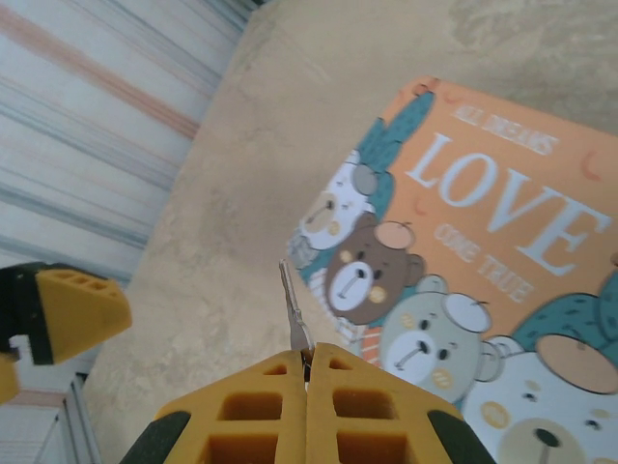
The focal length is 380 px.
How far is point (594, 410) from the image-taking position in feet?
0.350

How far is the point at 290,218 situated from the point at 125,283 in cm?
45.7

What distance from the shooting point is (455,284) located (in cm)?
14.9

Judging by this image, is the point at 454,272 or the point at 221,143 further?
the point at 221,143

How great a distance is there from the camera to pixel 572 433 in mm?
108

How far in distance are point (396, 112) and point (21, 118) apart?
0.597m

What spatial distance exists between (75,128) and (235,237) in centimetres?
37.5

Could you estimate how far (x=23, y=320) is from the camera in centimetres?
23.1

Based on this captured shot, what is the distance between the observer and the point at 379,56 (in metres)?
0.362

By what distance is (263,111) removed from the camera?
499 mm

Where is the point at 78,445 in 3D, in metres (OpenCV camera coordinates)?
(-0.325, 0.306, 0.537)

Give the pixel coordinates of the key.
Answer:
[294,319]

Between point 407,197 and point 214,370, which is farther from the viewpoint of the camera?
point 214,370

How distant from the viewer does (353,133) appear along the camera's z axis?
34.7 cm

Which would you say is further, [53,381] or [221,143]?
[53,381]

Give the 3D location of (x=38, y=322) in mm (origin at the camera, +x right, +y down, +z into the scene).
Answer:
(-164, 57, 230)

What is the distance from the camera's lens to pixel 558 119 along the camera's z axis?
144 millimetres

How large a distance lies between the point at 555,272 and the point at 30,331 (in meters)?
0.279
